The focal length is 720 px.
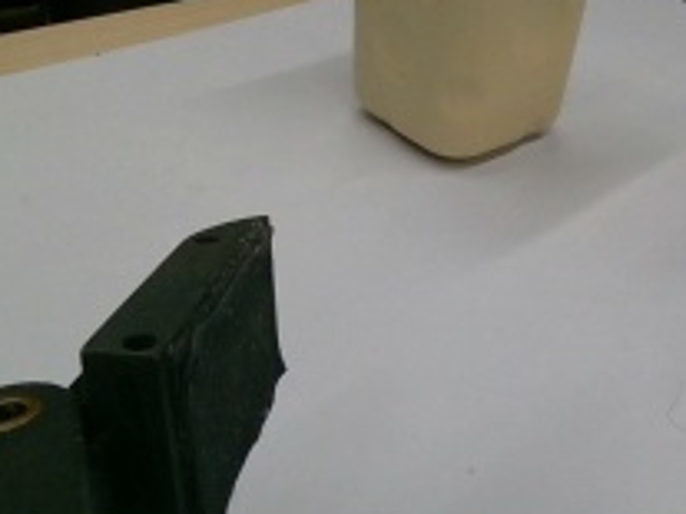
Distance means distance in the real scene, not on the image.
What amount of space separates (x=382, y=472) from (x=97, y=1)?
100.3 centimetres

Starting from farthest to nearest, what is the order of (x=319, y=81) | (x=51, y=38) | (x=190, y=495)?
(x=51, y=38), (x=319, y=81), (x=190, y=495)

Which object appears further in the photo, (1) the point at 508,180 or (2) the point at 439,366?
(1) the point at 508,180

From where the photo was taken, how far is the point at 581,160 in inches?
12.88

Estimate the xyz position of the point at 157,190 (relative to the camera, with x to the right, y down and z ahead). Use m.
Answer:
(-0.072, -0.026, 0.302)

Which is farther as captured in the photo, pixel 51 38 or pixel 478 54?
pixel 51 38

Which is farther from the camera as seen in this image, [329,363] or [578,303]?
[578,303]

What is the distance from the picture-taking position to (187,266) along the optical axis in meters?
0.09

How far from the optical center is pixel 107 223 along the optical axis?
0.931ft

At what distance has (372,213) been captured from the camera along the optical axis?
0.953 ft

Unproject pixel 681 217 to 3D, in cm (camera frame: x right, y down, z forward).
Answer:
(14.5, -1.7, 29.3)

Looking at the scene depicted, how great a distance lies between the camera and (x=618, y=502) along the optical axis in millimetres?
186

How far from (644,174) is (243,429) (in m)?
0.28

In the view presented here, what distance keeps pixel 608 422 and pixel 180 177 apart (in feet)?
0.64

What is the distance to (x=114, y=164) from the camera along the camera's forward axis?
31.6cm

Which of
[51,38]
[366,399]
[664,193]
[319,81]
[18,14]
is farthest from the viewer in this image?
[18,14]

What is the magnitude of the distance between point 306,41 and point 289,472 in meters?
0.29

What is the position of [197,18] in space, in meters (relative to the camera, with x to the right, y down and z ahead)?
(-0.092, -0.154, 0.484)

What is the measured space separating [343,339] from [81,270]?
0.313 ft

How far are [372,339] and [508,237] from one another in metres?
0.08

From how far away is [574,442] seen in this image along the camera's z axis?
202 millimetres

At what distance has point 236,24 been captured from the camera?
17.45 inches

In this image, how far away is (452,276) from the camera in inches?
10.23
